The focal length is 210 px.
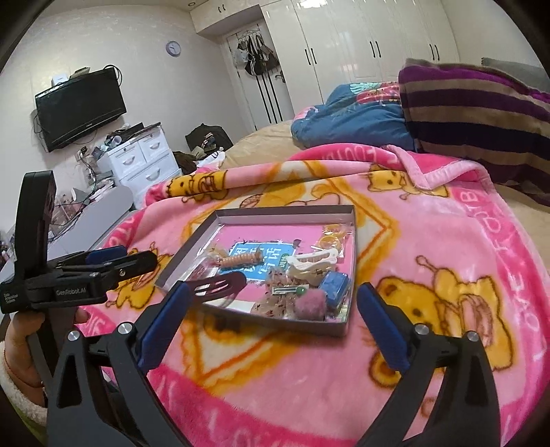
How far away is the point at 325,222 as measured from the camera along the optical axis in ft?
1.29

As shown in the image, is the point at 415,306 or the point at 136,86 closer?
the point at 415,306

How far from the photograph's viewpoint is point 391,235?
1.037 feet

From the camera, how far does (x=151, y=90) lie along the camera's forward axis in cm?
152.7

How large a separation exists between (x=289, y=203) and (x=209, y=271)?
240 mm

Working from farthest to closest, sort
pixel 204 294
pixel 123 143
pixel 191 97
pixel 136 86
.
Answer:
1. pixel 191 97
2. pixel 136 86
3. pixel 123 143
4. pixel 204 294

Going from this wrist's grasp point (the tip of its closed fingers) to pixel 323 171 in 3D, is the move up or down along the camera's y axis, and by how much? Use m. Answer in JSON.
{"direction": "up", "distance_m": 0.178}

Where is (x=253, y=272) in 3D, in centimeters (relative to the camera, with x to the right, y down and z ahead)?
(-3.2, 7.3, 33.2)

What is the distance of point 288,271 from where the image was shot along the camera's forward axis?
280 mm

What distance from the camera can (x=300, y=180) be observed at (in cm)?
53.9

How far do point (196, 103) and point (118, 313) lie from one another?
258.9 cm

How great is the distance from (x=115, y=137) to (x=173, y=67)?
52.06 inches

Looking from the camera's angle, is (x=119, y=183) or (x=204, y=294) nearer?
(x=204, y=294)

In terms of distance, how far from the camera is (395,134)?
479 mm

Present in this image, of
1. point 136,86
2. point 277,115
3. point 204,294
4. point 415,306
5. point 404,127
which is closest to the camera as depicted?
point 415,306

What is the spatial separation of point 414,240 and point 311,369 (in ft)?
0.82

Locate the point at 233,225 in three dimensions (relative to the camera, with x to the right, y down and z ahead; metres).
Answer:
(-0.089, -0.004, 0.468)

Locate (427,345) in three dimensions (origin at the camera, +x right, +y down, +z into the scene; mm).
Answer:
(58, 45, 54)

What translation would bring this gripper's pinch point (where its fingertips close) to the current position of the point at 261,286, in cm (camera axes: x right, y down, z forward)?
(-1.9, 5.3, 17.6)

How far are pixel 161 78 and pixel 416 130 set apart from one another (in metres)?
2.38

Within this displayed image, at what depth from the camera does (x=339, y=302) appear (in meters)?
0.24

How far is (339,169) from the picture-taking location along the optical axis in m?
0.50

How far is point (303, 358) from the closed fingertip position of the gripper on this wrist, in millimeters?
139

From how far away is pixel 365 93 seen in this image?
0.53 metres

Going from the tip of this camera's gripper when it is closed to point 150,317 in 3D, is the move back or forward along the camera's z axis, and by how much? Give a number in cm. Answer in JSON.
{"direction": "back", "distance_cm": 5.3}

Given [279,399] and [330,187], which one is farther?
[330,187]

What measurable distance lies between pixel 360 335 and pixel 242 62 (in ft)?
11.79
